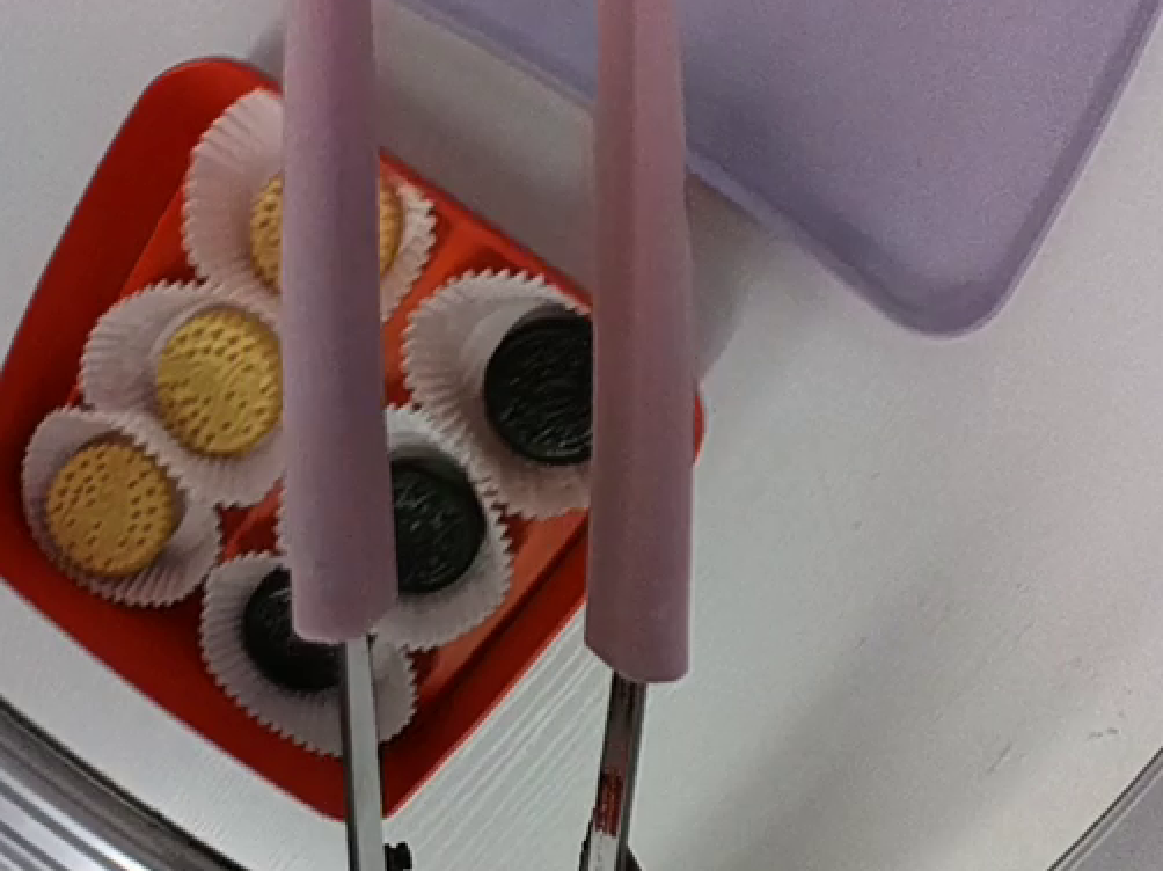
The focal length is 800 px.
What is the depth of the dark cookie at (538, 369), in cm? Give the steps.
Actual size ≈ 4.5 cm
Endpoints: (538, 318), (538, 462)
Size in the image = 462 - 318 = 144 px
Distance = focal length × actual size / size in the image = 800 × 4.5 / 144 = 25.0 cm
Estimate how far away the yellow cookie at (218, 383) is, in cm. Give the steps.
Actual size ≈ 4.9 cm
Endpoints: (218, 309), (218, 455)
Size in the image = 455 - 309 = 146 px
Distance = focal length × actual size / size in the image = 800 × 4.9 / 146 = 26.8 cm
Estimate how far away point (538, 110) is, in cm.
23.4
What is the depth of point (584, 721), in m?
0.291
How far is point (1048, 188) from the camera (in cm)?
21.8
